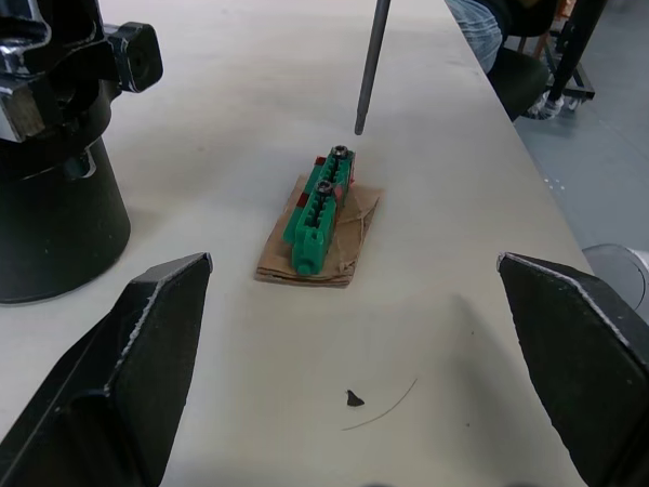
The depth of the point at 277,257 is 5.0 inches.
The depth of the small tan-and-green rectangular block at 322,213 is 4.8 inches.
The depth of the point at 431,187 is 6.5 inches.
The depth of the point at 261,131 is 7.4 inches.
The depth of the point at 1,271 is 4.0 inches.
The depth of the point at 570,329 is 2.9 inches.
